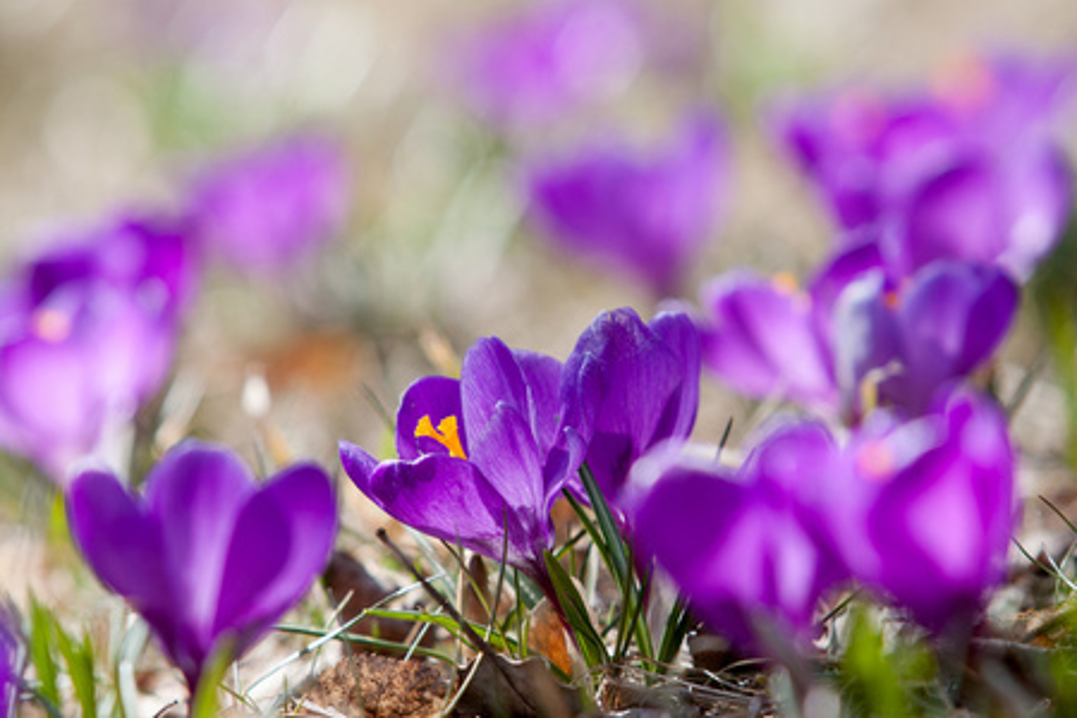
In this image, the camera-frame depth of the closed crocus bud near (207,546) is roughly 380 mm.
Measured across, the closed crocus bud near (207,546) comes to 47 mm.
